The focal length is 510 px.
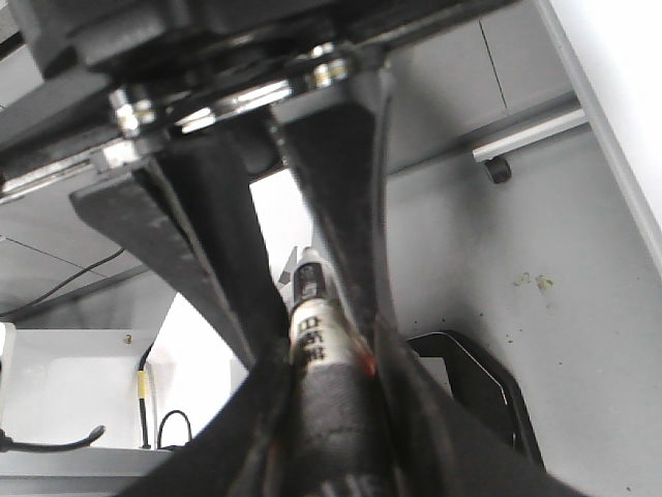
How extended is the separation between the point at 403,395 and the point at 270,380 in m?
0.02

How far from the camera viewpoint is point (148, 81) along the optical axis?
107mm

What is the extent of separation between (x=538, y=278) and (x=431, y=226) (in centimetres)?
27.3

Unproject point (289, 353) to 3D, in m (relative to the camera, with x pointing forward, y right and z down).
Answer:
(0.107, -0.008, 0.024)

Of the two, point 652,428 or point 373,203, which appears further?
point 652,428

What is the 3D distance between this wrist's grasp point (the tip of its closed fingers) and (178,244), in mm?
49

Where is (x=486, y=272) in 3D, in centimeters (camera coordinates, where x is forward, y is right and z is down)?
(112.4, 35.0, 8.0)

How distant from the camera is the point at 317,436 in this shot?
0.244ft

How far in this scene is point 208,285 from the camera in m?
0.13

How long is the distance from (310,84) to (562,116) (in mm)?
1171

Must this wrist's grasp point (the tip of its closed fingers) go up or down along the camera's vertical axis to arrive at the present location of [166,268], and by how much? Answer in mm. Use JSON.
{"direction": "up", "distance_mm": 24}

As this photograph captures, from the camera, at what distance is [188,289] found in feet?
0.43

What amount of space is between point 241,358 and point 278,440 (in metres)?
0.06

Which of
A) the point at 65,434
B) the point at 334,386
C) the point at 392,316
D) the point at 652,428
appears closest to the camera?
the point at 334,386

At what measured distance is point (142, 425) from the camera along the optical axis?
543mm

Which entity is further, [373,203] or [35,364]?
[35,364]

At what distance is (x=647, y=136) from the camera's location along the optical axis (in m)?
0.40

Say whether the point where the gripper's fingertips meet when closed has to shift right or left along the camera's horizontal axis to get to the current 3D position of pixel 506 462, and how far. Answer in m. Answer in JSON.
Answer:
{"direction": "right", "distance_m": 0.020}

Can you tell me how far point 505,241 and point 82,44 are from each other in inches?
44.63

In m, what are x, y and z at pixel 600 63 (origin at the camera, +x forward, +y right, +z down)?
(0.450, 0.239, -0.151)

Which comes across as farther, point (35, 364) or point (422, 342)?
point (422, 342)

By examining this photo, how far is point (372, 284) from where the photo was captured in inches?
4.98

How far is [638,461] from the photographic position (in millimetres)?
873

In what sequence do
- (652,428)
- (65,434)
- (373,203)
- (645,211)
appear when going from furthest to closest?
(652,428) → (65,434) → (645,211) → (373,203)

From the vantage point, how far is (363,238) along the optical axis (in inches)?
4.79

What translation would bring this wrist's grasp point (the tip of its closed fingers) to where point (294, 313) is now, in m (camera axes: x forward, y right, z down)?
(0.019, -0.012, -0.012)

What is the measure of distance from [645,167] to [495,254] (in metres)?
0.74
